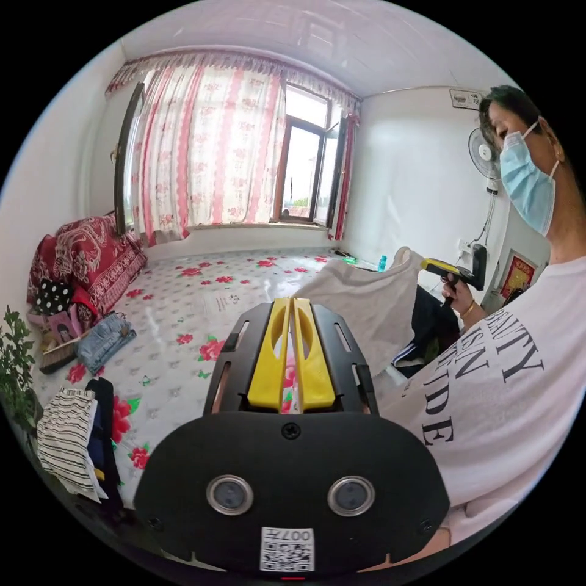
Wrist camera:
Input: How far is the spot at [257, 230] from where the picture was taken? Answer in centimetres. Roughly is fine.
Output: 204 cm
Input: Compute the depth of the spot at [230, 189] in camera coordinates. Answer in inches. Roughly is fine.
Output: 63 in
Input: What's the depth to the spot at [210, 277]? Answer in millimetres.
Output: 1423 mm
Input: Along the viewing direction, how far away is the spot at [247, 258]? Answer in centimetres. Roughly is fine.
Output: 199 cm
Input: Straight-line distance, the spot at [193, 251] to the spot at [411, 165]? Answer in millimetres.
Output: 2799 mm
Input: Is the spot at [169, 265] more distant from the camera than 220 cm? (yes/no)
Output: no
